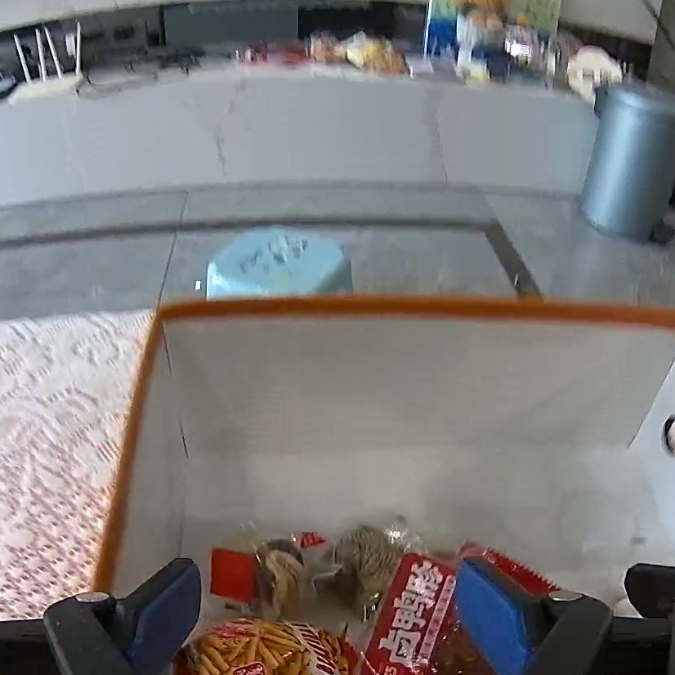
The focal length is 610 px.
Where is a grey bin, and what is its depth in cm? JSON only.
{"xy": [632, 157], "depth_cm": 128.2}
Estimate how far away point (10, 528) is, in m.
0.31
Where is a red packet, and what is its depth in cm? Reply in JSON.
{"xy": [416, 631], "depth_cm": 23.1}
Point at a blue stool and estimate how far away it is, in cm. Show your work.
Position in the image: (277, 263)
Edge pixels: (207, 264), (348, 259)
Span in pixels = √((348 - 207)² + (264 - 259)²) = 141 px
Physical span ≈ 23.4 cm
Distance = focal length × physical span / span in pixels = 610 × 23.4 / 141 = 101.2 cm
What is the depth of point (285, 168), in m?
1.49
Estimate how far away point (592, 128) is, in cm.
140.1
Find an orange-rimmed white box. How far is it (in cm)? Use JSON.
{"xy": [408, 369], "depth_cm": 30.9}
